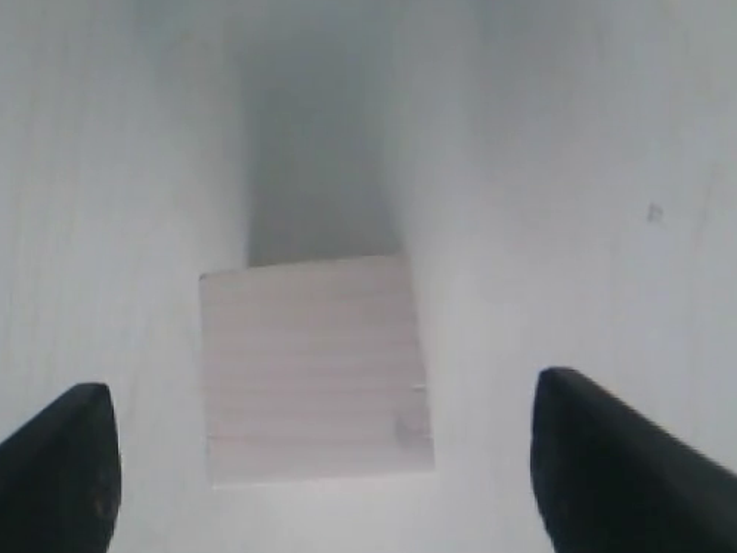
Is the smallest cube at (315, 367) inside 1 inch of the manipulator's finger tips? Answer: Yes.
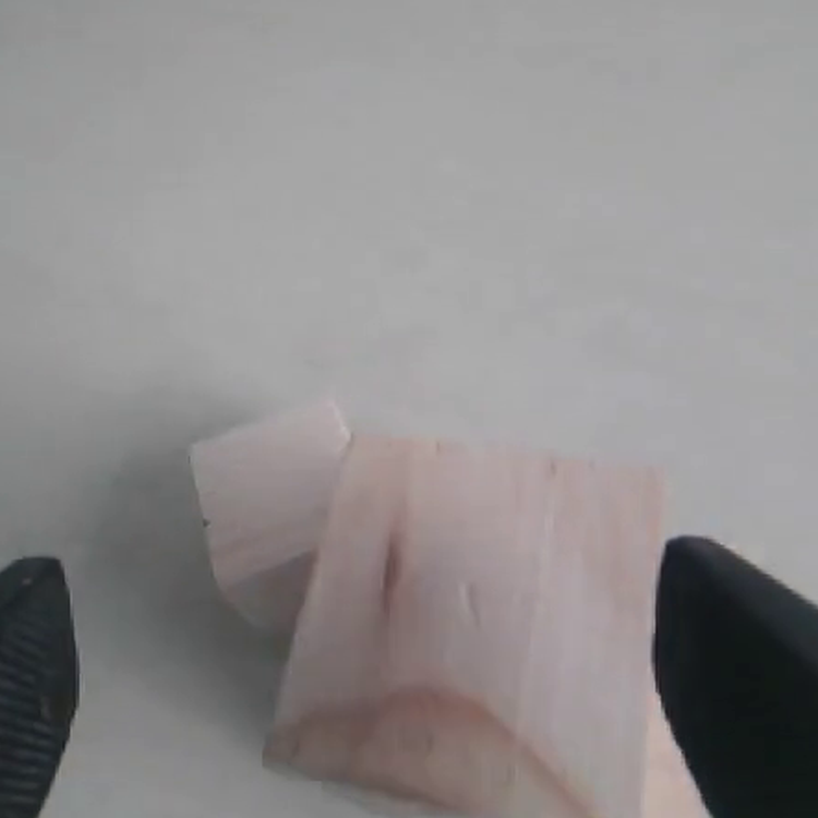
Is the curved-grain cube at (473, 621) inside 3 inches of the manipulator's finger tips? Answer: Yes.
